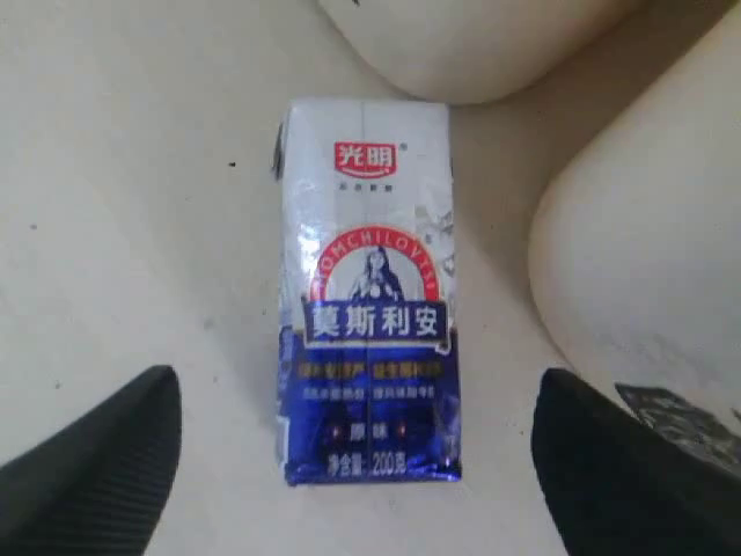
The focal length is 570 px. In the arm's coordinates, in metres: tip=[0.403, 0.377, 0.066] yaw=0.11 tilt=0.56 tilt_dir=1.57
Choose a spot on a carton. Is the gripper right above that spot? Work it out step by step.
Carton: at (368, 301)
Going straight down, the gripper lands at: (358, 400)
Error right in the picture ~ 0.002 m
Error up in the picture ~ 0.024 m
Picture right, in the arm's axes = (cos(yaw), sin(yaw)) = (cos(0.11), sin(0.11)) = (0.994, 0.110)
Picture up, in the arm's axes = (-sin(yaw), cos(yaw)) = (-0.110, 0.994)
Move = error right * picture right + error up * picture up = 0.002 * (0.994, 0.110) + 0.024 * (-0.110, 0.994) = (-0.001, 0.024) m
New position = tip + move = (0.403, 0.377) + (-0.001, 0.024) = (0.402, 0.401) m
Length of the move = sqrt((-0.001)**2 + 0.024**2) = 0.024 m
Lined up (within 0.02 m)? 0.024 >= 0.02, so no
